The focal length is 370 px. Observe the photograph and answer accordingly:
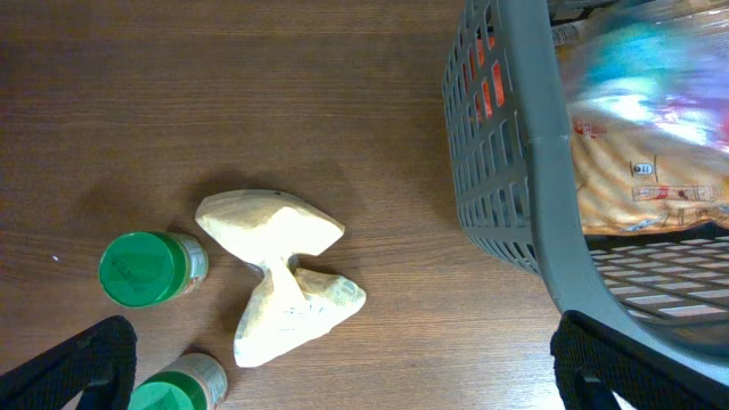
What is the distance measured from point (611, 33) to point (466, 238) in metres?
0.23

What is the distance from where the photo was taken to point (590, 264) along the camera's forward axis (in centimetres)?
13.4

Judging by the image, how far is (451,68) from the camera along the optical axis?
13.70 inches

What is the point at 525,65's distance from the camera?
140mm

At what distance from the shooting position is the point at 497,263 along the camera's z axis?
1.346 feet

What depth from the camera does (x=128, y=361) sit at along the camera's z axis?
0.301 ft

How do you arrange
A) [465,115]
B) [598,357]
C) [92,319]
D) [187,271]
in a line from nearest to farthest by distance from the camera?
[598,357] < [465,115] < [187,271] < [92,319]

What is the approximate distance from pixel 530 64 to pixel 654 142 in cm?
26.2

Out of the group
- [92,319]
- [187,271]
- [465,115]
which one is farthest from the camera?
[92,319]

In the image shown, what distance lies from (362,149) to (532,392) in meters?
0.32

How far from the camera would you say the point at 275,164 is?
41.4 cm

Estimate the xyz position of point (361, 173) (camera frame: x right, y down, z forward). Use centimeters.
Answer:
(-0.5, -3.6, 41.6)

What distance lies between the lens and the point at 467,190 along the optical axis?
334mm

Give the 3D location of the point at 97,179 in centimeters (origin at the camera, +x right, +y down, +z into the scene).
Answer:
(-29.8, -3.0, 40.6)

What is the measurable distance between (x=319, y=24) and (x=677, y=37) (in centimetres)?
34.7

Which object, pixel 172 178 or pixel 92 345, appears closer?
pixel 92 345

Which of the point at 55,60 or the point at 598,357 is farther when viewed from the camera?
the point at 55,60

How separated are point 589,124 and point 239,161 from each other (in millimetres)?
357

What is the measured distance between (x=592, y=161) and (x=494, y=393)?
10.27 inches

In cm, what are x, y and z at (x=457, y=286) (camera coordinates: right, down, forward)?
(10.0, 8.8, 40.7)

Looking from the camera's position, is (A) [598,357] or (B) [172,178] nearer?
(A) [598,357]

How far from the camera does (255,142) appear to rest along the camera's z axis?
1.363 feet

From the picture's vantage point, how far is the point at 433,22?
0.44m
